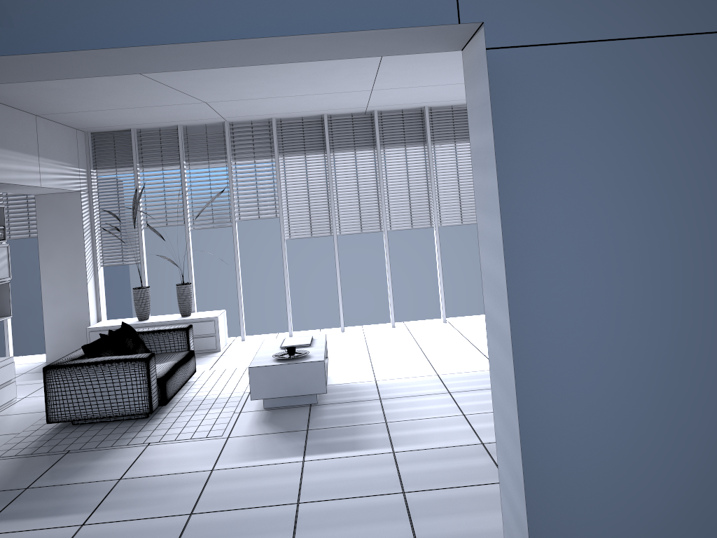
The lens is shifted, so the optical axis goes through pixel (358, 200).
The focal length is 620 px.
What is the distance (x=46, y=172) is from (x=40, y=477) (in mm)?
4084

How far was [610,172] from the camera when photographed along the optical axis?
2474mm

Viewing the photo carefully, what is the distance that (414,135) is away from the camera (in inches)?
346

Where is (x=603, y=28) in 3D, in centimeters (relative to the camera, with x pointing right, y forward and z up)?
(99, 249, 69)

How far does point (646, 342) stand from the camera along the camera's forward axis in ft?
8.07

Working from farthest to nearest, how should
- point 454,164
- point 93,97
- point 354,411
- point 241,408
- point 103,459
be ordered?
point 454,164 → point 93,97 → point 241,408 → point 354,411 → point 103,459

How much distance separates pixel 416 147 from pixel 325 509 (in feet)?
19.8

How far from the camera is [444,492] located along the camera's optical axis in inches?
137

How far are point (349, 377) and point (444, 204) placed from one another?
11.2 feet

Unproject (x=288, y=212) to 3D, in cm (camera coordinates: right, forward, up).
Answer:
(-98, 871, -17)

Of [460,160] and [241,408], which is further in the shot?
[460,160]

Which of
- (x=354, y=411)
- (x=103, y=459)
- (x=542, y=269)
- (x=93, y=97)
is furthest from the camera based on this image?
(x=93, y=97)

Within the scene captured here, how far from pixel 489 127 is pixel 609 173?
2.17ft

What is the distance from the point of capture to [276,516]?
11.0ft

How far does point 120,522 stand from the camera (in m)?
3.45

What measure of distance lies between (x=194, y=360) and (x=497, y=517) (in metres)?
4.14

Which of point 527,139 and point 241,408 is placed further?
point 241,408

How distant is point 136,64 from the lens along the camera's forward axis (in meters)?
2.28

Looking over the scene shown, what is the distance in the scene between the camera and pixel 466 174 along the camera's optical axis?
8.83m

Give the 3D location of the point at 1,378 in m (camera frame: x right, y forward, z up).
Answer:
(-3.49, 6.04, -1.74)

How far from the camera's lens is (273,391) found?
17.2ft

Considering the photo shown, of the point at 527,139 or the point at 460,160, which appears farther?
the point at 460,160

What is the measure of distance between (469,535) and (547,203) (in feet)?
5.66
